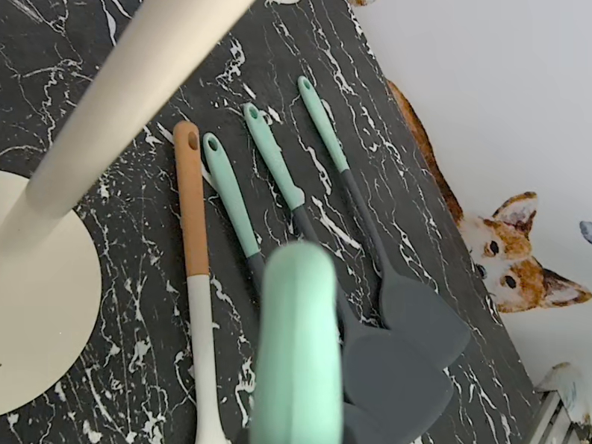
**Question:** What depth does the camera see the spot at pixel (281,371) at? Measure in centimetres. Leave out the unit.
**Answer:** 6.7

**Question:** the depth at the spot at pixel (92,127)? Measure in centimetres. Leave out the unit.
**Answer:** 14.8

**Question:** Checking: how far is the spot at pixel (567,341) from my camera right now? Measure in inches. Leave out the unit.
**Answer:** 26.2

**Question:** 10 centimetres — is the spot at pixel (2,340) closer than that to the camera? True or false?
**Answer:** False

